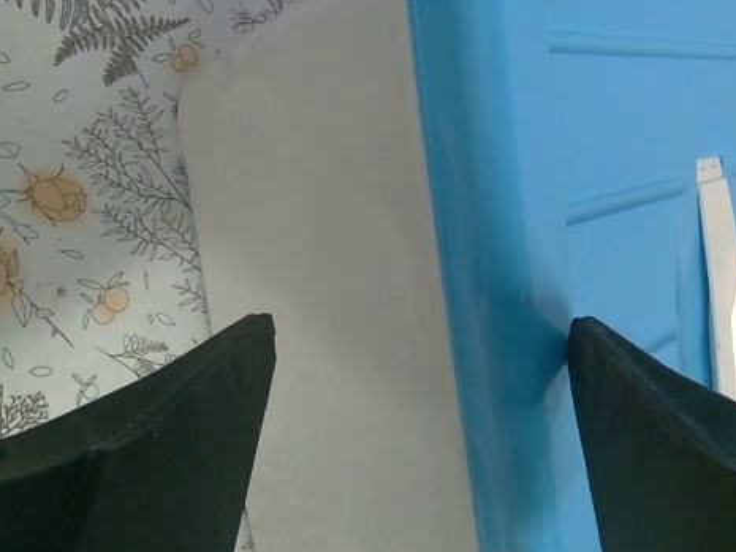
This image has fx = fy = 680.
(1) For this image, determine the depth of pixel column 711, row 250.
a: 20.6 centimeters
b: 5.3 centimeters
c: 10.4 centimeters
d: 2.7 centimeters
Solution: a
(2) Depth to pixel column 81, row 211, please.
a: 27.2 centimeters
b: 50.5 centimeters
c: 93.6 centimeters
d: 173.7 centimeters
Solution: a
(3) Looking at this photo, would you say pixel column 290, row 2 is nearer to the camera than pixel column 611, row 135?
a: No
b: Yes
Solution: a
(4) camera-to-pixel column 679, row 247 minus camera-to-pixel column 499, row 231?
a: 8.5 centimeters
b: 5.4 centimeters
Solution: b
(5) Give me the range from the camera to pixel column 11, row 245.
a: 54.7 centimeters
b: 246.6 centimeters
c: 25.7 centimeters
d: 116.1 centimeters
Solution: c
